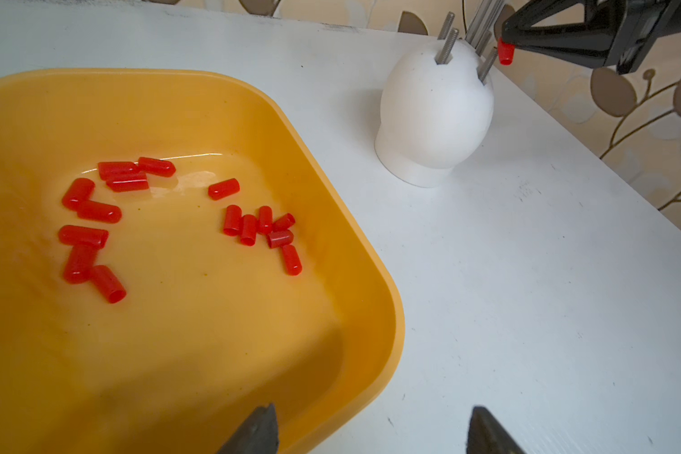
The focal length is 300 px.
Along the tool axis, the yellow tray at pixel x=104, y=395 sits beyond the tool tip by 4.5cm.
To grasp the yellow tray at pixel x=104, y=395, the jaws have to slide left.
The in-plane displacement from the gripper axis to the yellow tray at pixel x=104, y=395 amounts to 13.8cm left and 4.5cm down.
